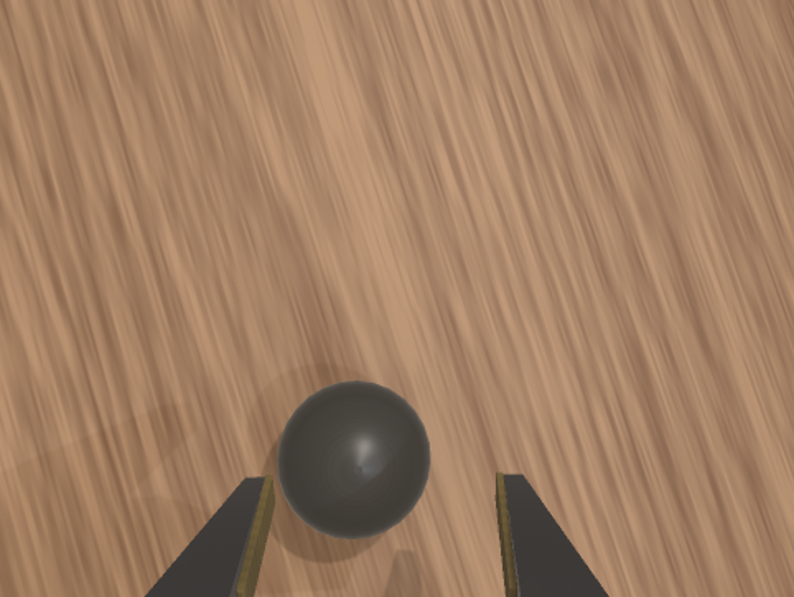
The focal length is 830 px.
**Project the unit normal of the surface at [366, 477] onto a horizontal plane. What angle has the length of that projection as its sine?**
9 deg.

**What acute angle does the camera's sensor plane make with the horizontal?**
6 deg.

